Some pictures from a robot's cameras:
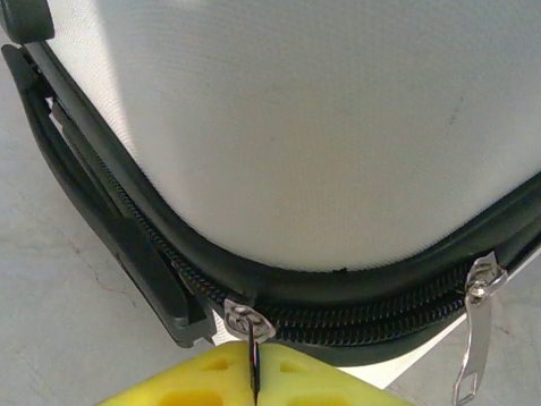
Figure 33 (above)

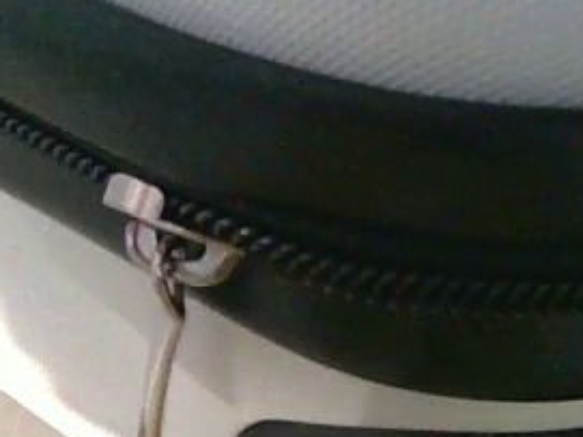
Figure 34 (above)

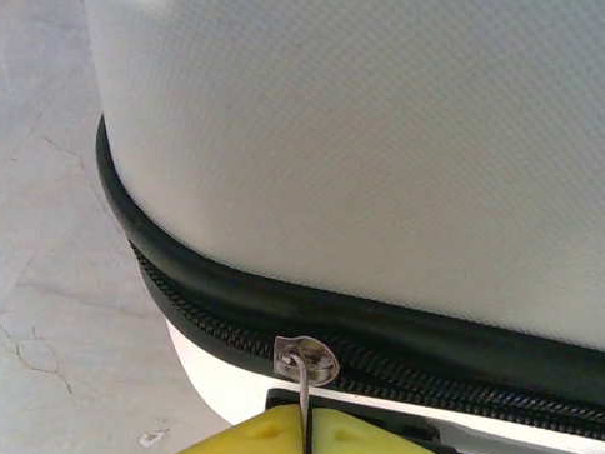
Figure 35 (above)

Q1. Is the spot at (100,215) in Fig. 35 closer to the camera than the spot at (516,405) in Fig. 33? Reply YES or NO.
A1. NO

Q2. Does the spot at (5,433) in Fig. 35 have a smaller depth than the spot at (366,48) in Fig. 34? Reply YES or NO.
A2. NO

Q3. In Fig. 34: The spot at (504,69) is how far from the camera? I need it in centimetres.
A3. ~6.4cm

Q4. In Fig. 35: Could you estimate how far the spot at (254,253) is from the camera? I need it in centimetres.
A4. ~8.4cm

